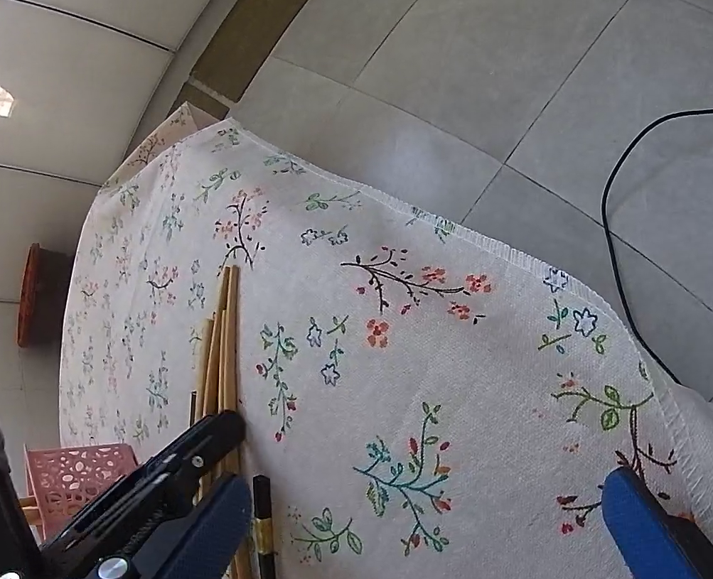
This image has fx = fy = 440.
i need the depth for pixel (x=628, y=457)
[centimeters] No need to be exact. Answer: 10 centimeters
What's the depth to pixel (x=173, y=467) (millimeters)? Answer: 162 millimeters
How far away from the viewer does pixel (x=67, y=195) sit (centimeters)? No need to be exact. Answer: 100 centimeters
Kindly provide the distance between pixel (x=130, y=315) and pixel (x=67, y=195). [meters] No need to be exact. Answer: 0.94 meters
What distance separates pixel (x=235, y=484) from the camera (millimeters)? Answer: 102 millimeters
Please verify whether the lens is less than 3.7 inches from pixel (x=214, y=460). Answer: no
